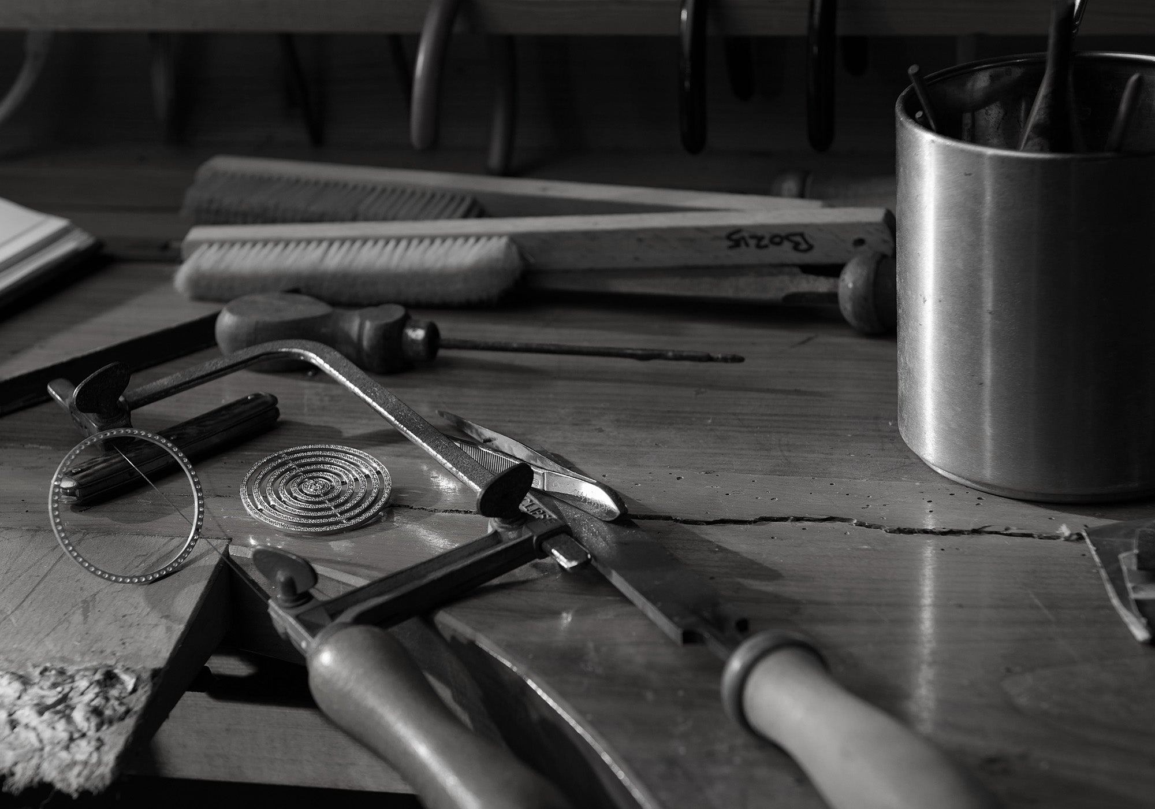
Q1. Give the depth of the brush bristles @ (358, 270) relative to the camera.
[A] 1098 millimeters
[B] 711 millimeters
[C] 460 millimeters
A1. [B] 711 millimeters

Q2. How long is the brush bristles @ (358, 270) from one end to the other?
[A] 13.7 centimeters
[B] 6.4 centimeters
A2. [A] 13.7 centimeters

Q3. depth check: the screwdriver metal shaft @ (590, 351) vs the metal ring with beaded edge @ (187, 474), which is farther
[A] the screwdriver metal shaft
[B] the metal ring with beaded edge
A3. [A] the screwdriver metal shaft

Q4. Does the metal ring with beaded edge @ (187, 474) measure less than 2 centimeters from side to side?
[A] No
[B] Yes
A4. [A] No

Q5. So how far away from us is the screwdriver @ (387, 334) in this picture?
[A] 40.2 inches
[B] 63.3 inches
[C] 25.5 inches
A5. [C] 25.5 inches

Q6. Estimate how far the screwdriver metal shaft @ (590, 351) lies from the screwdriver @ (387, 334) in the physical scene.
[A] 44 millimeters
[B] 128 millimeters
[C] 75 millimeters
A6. [C] 75 millimeters

